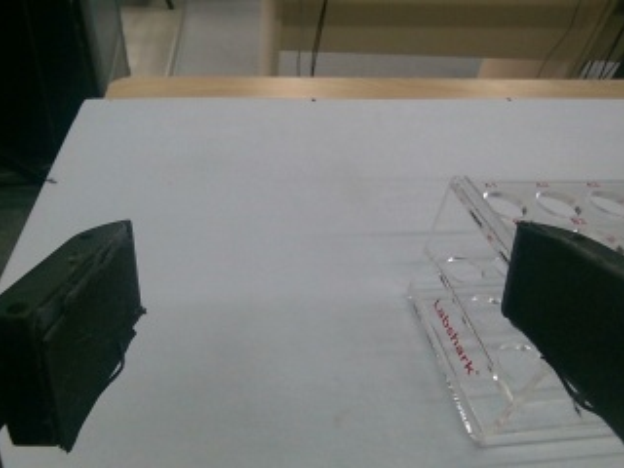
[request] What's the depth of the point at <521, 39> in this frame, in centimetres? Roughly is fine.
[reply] About 157 centimetres
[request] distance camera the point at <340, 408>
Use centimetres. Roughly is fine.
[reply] About 17 centimetres
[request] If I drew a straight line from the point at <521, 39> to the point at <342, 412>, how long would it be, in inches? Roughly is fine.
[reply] About 69 inches
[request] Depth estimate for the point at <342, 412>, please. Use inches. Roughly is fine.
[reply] About 7 inches
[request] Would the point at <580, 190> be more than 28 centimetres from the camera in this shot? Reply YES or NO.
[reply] NO
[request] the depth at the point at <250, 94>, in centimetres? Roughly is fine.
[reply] About 43 centimetres
